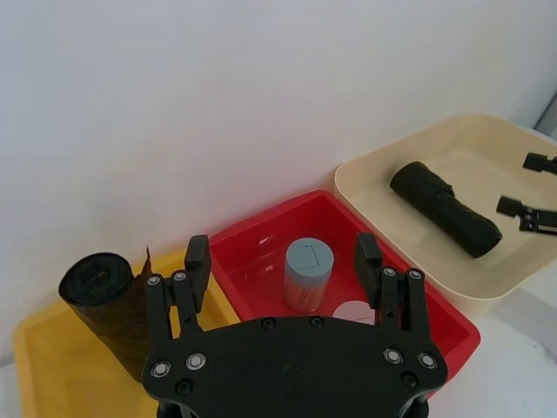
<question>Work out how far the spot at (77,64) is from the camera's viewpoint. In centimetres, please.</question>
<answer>23.9 centimetres</answer>
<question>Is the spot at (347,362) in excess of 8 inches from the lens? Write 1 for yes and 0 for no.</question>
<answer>0</answer>
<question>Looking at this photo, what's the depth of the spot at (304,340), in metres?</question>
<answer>0.105 metres</answer>
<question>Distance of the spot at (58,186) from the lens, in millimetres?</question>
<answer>284 millimetres</answer>
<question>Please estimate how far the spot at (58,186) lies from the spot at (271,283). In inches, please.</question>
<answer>10.0 inches</answer>
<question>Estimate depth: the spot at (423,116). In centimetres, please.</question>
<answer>52.2 centimetres</answer>
